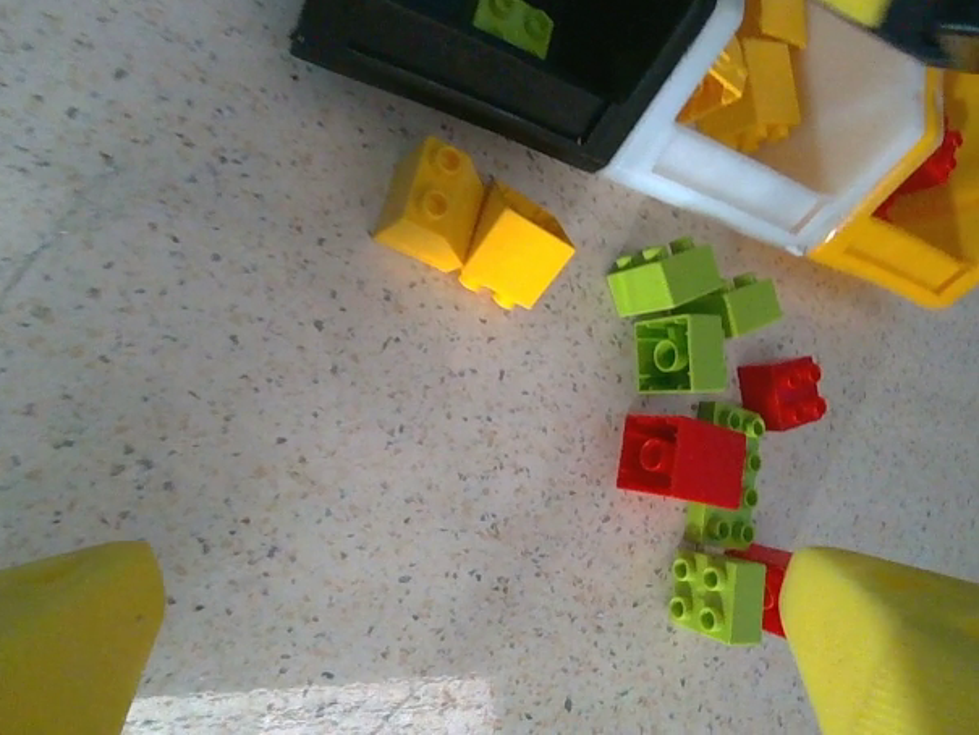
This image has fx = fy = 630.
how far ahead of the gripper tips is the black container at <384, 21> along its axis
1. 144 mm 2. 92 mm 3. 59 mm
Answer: 1
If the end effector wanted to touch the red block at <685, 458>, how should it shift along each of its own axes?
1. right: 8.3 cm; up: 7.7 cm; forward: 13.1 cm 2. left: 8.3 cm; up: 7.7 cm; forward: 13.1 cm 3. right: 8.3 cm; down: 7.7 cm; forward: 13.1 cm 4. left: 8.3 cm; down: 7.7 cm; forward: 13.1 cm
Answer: 3
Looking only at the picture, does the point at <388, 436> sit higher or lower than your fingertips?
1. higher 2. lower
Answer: 1
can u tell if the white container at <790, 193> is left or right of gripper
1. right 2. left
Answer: 1
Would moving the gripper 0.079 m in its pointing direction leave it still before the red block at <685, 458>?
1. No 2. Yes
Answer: 2
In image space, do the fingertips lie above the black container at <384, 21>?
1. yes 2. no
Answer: 2
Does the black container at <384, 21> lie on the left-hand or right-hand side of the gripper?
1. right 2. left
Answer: 2
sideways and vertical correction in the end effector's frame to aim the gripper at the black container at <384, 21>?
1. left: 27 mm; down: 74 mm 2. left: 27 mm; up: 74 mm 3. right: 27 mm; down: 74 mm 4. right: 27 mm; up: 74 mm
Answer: 2
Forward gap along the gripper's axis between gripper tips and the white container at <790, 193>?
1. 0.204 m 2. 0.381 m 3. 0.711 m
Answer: 1
